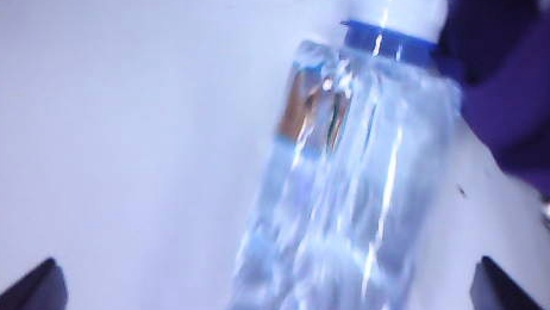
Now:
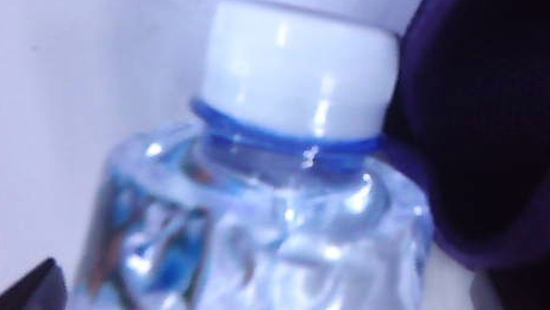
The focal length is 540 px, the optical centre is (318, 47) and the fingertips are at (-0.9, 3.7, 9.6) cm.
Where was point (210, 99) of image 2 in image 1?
[355, 16]
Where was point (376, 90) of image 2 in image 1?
[440, 17]
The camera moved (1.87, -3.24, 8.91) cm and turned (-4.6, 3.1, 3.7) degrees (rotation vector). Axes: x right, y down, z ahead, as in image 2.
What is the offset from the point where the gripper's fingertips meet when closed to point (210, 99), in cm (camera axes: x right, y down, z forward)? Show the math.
In image 1: (355, 16)
Lens distortion: small
With the camera's turn undone = (355, 16) rotated by (4.6, -3.1, -3.7) degrees = (322, -29)
Shift in y = -29 - 99 = -128 px
Pixels from centre = -29 - 47 = -76 px
Depth = (focal length × move down - pixels from centre × move ahead) / shift = (540 × (-3.24) - (-76) × 8.91) / (-128) = (-1749.6 - (-677.16)) / (-128) = -1072.44 / (-128) = 8.4 cm
Right of the camera = (x - centre x) × depth / focal length = (210 - 318) × 8.4 / 540 = -1.7 cm
Down from the camera = (y - centre y) × depth / focal length = (99 - 47) × 8.4 / 540 = 0.8 cm
From the fingertips = (right, down, depth) - fingertips = (-1.7, 0.8, 8.4) - (-0.9, 3.7, 9.6) = (-0.8, -2.9, -1.2) cm
Between the fingers? no
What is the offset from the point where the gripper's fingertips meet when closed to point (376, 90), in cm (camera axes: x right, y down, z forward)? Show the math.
In image 1: (440, 17)
Lens distortion: small
With the camera's turn undone = (440, 17) rotated by (4.6, -3.1, -3.7) degrees = (407, -33)
Shift in y = -33 - 90 = -123 px
Pixels from centre = -33 - 47 = -80 px
Depth = (focal length × move down - pixels from centre × move ahead) / shift = (540 × (-3.24) - (-80) × 8.91) / (-123) = (-1749.6 - (-712.8)) / (-123) = -1036.8 / (-123) = 8.4 cm
Right of the camera = (x - centre x) × depth / focal length = (376 - 318) × 8.4 / 540 = 0.9 cm
Down from the camera = (y - centre y) × depth / focal length = (90 - 47) × 8.4 / 540 = 0.7 cm
From the fingertips = (right, down, depth) - fingertips = (0.9, 0.7, 8.4) - (-0.9, 3.7, 9.6) = (1.8, -3.0, -1.2) cm
Between the fingers? no
